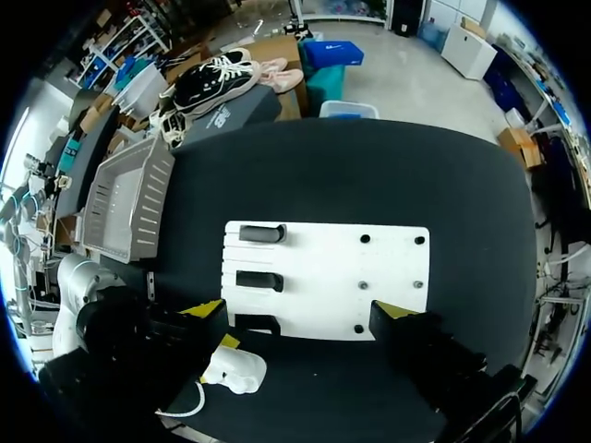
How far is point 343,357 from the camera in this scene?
0.233 metres

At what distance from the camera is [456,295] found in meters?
0.217

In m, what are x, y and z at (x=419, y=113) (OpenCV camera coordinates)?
(0.894, -0.886, 1.047)

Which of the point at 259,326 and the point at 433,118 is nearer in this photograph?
the point at 259,326

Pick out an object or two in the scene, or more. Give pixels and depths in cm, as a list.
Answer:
- case (235, 370): 10.3 cm

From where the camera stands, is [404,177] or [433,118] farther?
[433,118]

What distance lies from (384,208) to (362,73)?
1.639 metres

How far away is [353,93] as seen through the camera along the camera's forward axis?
113.5 centimetres

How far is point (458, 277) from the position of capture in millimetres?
221

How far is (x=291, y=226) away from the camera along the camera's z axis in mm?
266

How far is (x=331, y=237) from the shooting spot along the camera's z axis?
25.5 centimetres

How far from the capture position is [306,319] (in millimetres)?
243

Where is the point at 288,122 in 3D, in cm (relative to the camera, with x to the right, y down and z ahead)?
(-1.9, -19.3, 30.5)

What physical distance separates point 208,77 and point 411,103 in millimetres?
1406

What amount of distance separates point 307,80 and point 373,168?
96.1 cm

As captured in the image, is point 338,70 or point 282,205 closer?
point 282,205

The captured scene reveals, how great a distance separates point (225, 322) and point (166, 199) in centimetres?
34.3

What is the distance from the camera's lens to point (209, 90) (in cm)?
41.8
